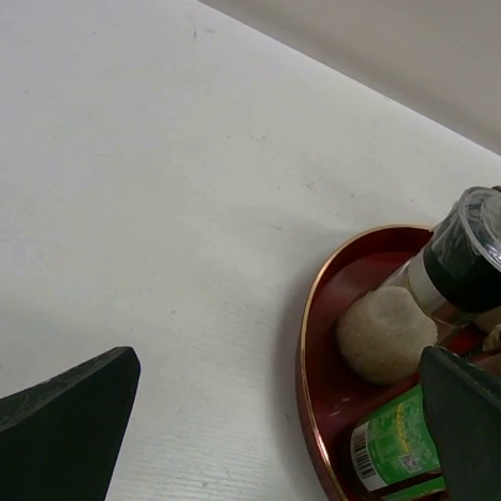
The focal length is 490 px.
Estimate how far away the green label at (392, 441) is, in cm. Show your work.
Actual span ≈ 3.7 cm
Edges: (381, 408), (404, 478)
Span in pixels = sqrt((404 - 381)^2 + (478 - 408)^2) = 74 px
Distance from the camera = focal length * actual span / span in pixels = 490 * 3.7 / 74 = 24.5 cm
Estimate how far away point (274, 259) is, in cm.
35.1
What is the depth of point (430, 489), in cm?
24.2
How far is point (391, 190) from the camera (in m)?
0.466
